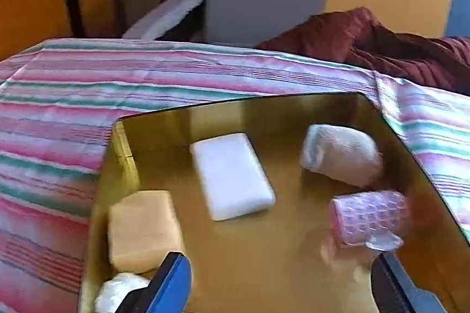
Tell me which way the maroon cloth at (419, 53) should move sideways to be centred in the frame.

left

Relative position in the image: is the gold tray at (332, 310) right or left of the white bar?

right

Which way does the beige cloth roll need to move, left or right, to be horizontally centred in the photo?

left

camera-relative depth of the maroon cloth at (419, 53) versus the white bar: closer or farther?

farther

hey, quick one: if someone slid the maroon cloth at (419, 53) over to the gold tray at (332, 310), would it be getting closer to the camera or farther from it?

closer

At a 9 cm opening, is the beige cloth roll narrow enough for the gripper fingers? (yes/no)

Yes.

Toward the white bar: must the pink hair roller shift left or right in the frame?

left

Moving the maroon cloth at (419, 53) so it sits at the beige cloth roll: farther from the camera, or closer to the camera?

closer

